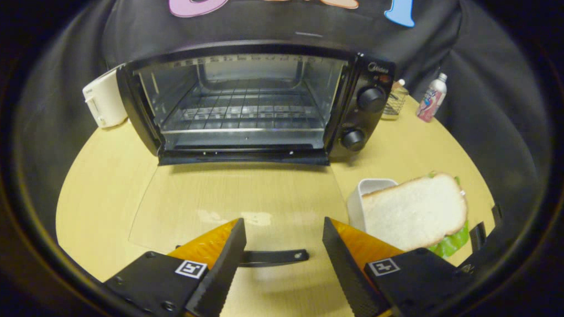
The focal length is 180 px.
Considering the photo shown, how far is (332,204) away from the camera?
0.777ft

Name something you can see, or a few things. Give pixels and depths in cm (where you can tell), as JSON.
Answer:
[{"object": "sandwich", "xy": [416, 212]}, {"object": "white dish", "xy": [357, 210], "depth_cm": 19.8}, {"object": "door handle", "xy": [273, 257], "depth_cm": 16.4}, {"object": "toaster oven", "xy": [256, 104]}]

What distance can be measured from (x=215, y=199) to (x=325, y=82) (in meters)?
0.24

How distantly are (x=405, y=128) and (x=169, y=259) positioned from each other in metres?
0.53

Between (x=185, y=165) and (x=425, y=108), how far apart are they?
25.31 inches

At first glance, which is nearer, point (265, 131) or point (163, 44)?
point (265, 131)

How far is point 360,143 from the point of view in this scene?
0.771 feet

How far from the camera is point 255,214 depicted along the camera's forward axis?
0.22 metres

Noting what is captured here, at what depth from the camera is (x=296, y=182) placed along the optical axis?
0.864 feet

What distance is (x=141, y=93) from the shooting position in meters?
0.17

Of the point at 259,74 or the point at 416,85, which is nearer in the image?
the point at 259,74

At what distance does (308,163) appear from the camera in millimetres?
263

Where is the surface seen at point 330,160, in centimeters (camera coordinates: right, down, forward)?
(8.2, 0.5, 30.0)

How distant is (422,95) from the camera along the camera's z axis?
690 mm

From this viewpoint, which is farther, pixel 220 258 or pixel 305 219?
pixel 305 219

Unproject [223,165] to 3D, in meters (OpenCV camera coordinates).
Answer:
(-0.094, 0.013, 0.280)

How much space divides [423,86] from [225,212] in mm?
1051

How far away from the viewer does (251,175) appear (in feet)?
0.88
